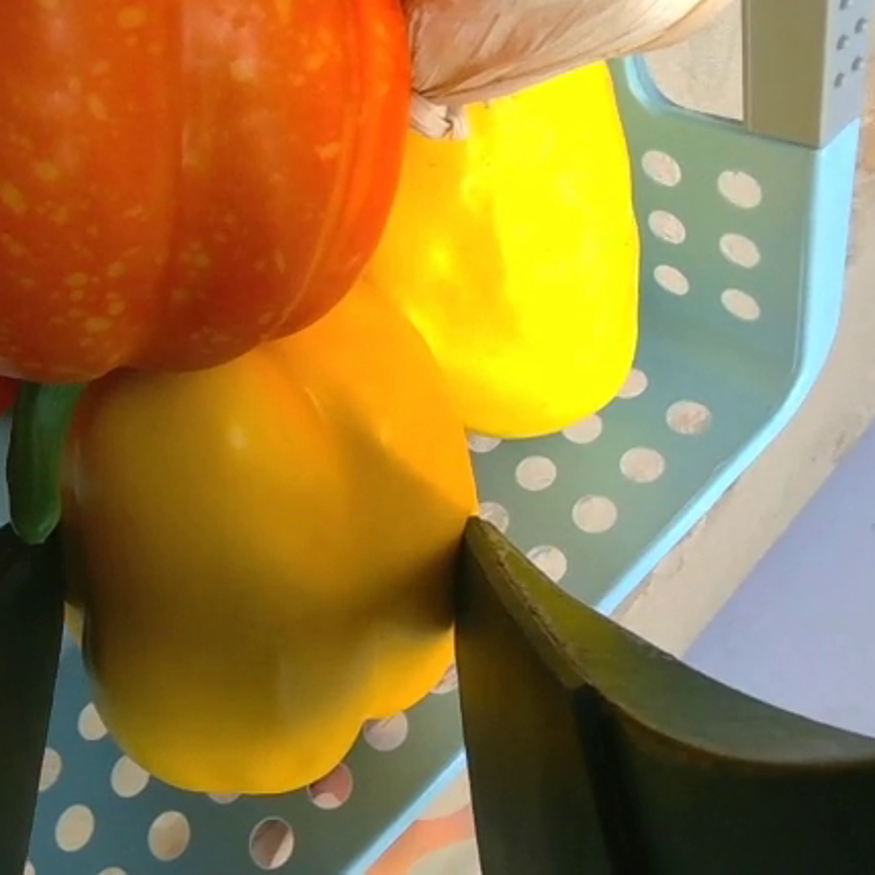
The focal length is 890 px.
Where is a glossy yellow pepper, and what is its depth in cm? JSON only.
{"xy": [268, 491], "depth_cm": 11.5}
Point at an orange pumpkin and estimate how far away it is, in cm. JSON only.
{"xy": [17, 117], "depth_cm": 6.9}
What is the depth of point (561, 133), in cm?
13.5
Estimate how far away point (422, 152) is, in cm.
13.2
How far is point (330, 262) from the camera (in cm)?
8.9
